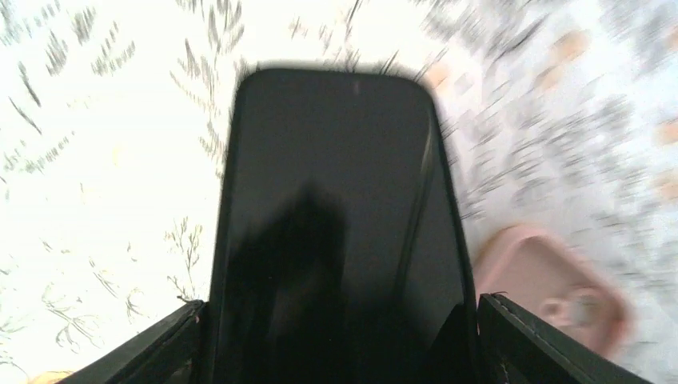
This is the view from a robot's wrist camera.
Kindly provide the distance between the point at x=187, y=34 and the empty pink phone case at x=552, y=284.
a: 13.4 cm b: 19.4 cm
b: 19.4 cm
what's the real distance the black phone at x=336, y=216 to the point at x=269, y=164
a: 3.4 cm b: 6.5 cm
a: 3.4 cm
What's the distance from my viewpoint to the point at x=269, y=164?
a: 13.6 cm b: 6.7 cm c: 27.6 cm d: 55.7 cm
a: 13.6 cm
